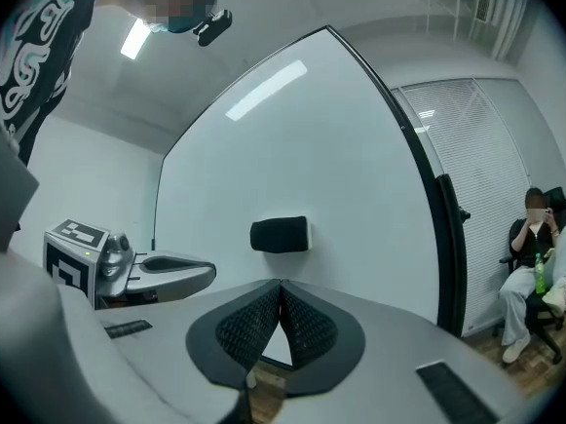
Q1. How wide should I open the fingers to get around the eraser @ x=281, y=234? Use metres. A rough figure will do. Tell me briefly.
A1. Width-wise, the eraser @ x=281, y=234 comes in at 0.05 m.

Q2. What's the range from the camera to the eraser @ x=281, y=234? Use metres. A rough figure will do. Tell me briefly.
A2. The distance from the camera to the eraser @ x=281, y=234 is 0.22 m.

